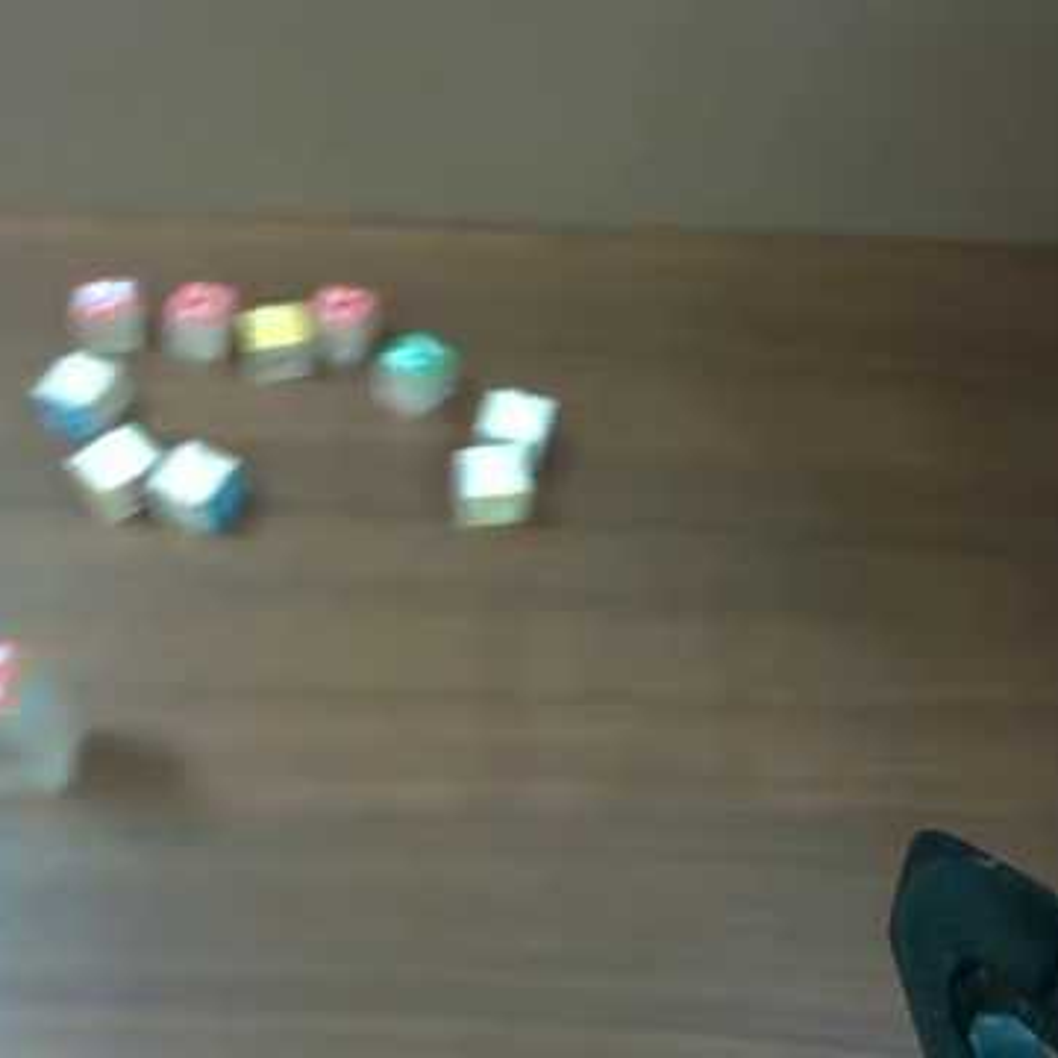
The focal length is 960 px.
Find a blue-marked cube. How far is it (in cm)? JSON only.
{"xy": [80, 395], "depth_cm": 50.0}
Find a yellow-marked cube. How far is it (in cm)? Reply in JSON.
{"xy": [277, 327], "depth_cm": 53.5}
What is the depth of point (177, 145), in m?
0.576
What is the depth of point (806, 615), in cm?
48.9
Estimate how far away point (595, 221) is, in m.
0.633
